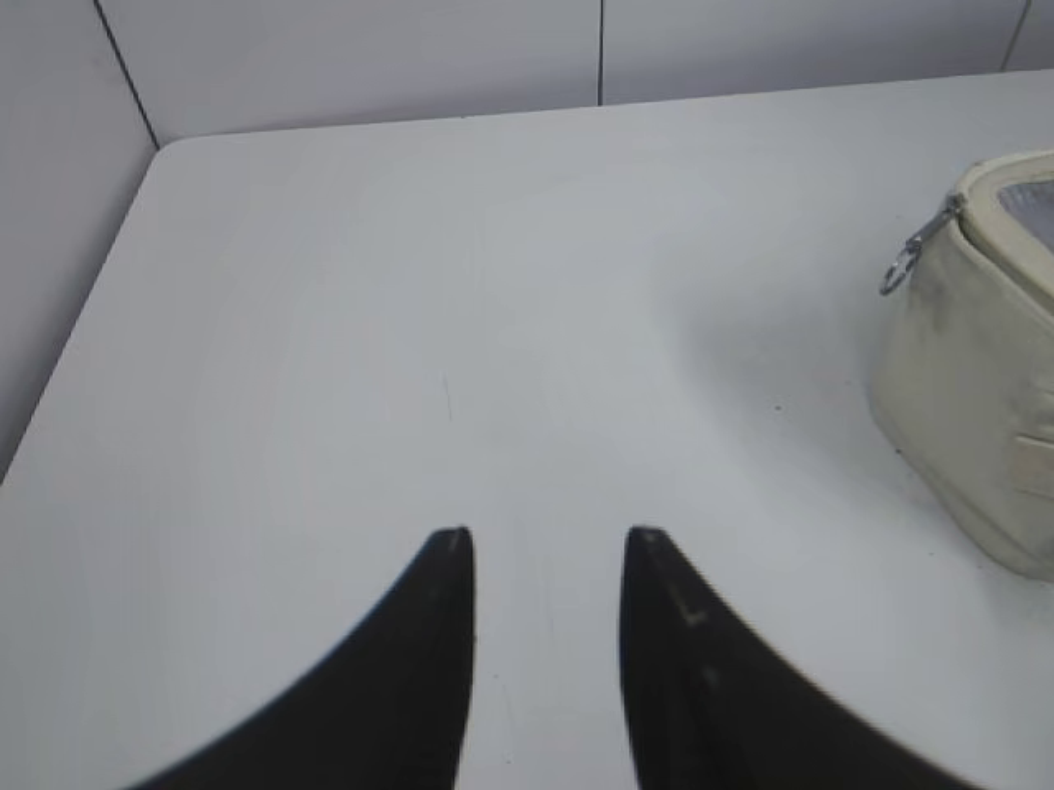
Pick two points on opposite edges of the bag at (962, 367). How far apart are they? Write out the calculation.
True span ≈ 16.7 cm
Edge pixels: (962, 178), (962, 527)
Span in the image = 527 − 178 = 349 px
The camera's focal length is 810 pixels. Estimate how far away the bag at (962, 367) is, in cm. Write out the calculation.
Depth = focal length × true span ÷ span in the image = 810 × 16.7 ÷ 349 = 38.8 cm
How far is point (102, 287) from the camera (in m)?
0.570
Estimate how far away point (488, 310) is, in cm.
53.3
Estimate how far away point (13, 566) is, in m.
0.417
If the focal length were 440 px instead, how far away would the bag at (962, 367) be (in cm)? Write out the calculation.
Depth = focal length × true span ÷ span in the image = 440 × 16.7 ÷ 349 = 21.1 cm
